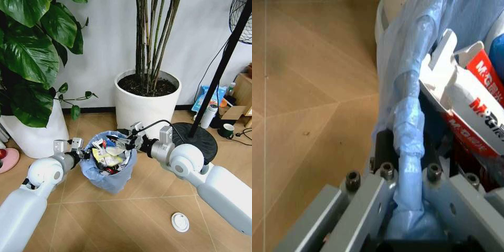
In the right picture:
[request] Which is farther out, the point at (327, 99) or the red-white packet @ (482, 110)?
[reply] the point at (327, 99)
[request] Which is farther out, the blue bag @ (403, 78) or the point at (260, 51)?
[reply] the point at (260, 51)
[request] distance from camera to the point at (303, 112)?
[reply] 49.2 centimeters
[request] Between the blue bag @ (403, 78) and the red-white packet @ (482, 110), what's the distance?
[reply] 4.4 centimeters
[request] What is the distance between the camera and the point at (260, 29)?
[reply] 59.5 centimeters
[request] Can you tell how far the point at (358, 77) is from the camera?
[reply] 57.5 centimeters
